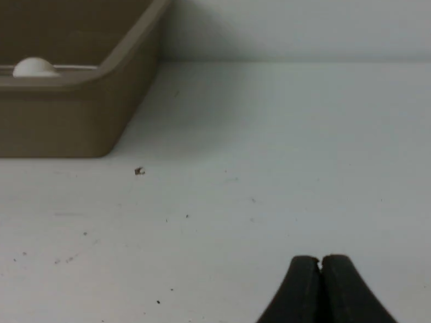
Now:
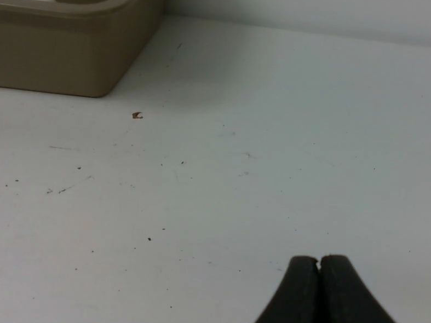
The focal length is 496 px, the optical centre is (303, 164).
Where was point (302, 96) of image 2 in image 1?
[302, 131]
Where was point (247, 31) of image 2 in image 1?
[244, 69]
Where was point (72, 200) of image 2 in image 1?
[79, 268]
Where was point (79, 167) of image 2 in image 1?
[84, 233]
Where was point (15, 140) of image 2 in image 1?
[21, 211]
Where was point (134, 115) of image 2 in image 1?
[137, 171]
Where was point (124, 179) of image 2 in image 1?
[129, 240]
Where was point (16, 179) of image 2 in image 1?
[24, 253]
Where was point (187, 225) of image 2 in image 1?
[195, 284]
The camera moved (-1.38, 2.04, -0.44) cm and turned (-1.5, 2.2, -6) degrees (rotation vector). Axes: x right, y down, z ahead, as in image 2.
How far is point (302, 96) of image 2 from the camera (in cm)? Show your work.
Same point in image 1: (302, 131)
Lens distortion: small
With the camera's turn undone = (302, 131) rotated by (1.5, -2.2, 6) degrees = (287, 117)
Disparity in y = 117 - 96 = 21 px
Pixels from centre = 117 - 164 = -47 px
Depth = (focal length · move down - pixels from centre · move ahead) / disparity = (496 · 2.04 - (-47) · (-0.44)) / 21 = (1011.84 - 20.68) / 21 = 991.16 / 21 = 47.2 cm
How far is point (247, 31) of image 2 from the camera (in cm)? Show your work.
Same point in image 1: (244, 69)
Lens distortion: small
With the camera's turn undone = (244, 69) rotated by (1.5, -2.2, 6) degrees = (235, 48)
Disparity in y = 48 - 31 = 17 px
Pixels from centre = 48 - 164 = -116 px
Depth = (focal length · move down - pixels from centre · move ahead) / disparity = (496 · 2.04 - (-116) · (-0.44)) / 17 = (1011.84 - 51.04) / 17 = 960.8 / 17 = 56.5 cm
